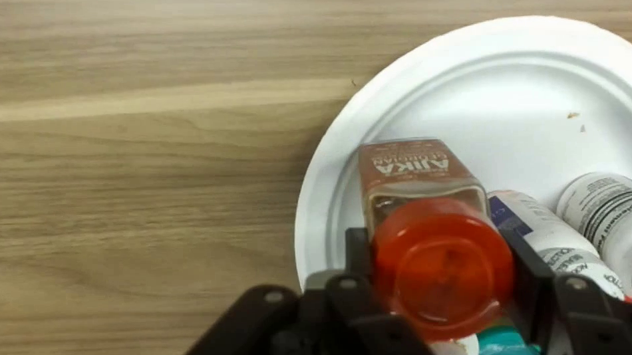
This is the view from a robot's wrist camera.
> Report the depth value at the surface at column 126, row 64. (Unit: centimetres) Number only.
24.8
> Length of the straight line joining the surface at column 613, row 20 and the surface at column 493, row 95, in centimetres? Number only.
7.0
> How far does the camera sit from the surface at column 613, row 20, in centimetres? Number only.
23.9
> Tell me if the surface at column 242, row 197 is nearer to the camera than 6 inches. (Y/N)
N
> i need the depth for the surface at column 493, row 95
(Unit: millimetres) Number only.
246
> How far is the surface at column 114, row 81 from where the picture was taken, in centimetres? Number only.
25.1
